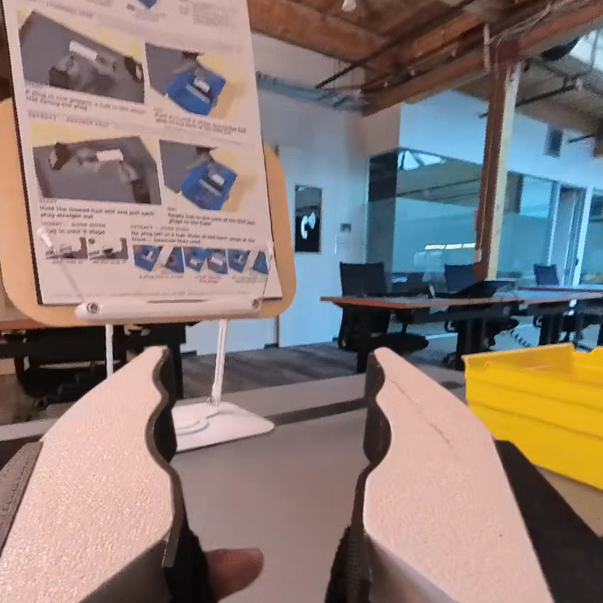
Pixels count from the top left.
1. Tell me the distance from the viewpoint to the spot at pixel x=233, y=189. (in meters) Answer in a sentence.
The camera depth at the spot at pixel x=233, y=189 is 0.588 m.
2. Tell me the distance from the viewpoint to the spot at pixel x=12, y=471. (in meters) Answer in a sentence.
The camera depth at the spot at pixel x=12, y=471 is 0.075 m.
3. Tell me the distance from the viewpoint to the spot at pixel x=124, y=329. (in meters) Answer in a sentence.
The camera depth at the spot at pixel x=124, y=329 is 1.739 m.
4. Tell me the distance from the viewpoint to the spot at pixel x=565, y=530. (in meters) Answer in a sentence.
The camera depth at the spot at pixel x=565, y=530 is 0.069 m.
